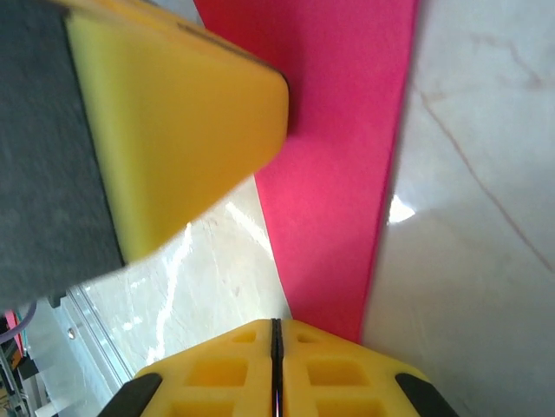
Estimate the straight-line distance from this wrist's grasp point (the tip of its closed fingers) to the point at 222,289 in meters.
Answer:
0.028

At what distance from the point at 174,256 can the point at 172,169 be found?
3.34 inches

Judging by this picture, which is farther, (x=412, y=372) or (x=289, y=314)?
(x=289, y=314)

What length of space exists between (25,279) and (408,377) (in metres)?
0.066

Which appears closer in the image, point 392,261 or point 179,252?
point 392,261

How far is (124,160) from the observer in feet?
0.146

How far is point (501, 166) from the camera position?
49mm

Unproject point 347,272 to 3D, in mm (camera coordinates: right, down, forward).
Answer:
(16, 13, 73)

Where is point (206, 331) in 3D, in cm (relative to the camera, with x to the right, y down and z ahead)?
(-2.5, 4.5, 12.7)

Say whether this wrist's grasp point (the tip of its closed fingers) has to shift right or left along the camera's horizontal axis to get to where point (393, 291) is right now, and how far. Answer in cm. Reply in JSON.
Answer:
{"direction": "right", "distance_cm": 2.2}

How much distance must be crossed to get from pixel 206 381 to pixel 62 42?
6.5 cm

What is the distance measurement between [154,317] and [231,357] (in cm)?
10.3

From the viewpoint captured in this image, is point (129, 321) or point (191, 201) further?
point (129, 321)

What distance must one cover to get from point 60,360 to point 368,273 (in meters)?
0.451

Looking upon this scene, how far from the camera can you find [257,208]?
89 mm

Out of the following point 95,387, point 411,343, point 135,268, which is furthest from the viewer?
point 95,387

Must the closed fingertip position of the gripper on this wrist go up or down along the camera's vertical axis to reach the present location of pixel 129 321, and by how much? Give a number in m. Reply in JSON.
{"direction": "down", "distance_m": 0.026}

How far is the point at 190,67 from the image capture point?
0.046 meters

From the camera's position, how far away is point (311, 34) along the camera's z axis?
0.062m

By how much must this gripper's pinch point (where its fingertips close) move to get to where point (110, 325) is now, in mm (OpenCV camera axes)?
(-105, 38, 123)

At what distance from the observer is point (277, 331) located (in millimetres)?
85

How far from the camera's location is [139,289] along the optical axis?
0.163 meters

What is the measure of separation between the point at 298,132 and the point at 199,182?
0.084 feet

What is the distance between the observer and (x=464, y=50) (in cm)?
4.8

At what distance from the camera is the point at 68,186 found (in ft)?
0.147

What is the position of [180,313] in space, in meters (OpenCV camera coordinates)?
(-0.038, 0.042, 0.138)

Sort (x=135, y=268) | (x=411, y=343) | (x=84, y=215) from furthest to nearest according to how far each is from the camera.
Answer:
1. (x=135, y=268)
2. (x=411, y=343)
3. (x=84, y=215)
